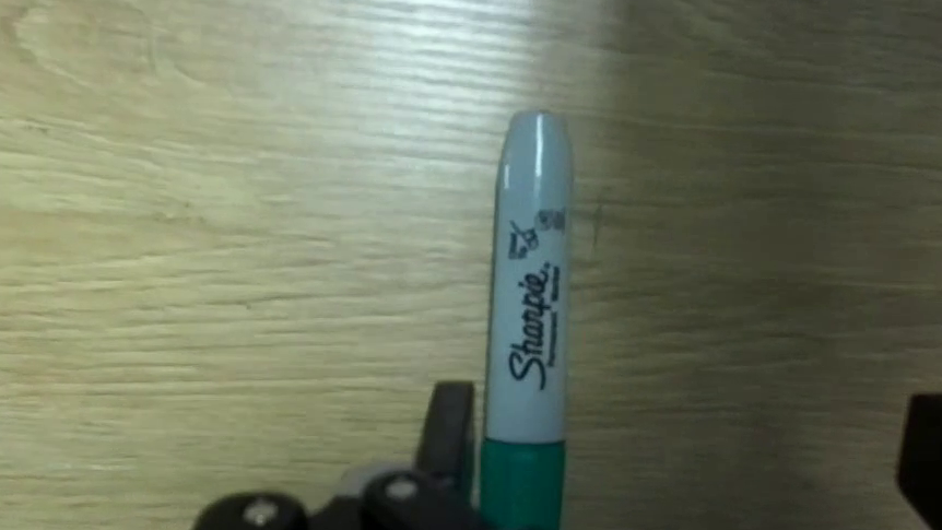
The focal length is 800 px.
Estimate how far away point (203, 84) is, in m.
0.217
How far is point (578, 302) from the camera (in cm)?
23.3
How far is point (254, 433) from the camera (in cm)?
22.8
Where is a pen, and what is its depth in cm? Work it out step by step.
Pixel: (529, 308)
Edge pixels: (488, 320), (566, 325)
Size in the image = sqrt((566 - 488)**2 + (325 - 320)**2) = 78 px
True size ~ 2.1 cm
Distance = focal length * true size / size in the image = 800 * 2.1 / 78 = 21.5 cm
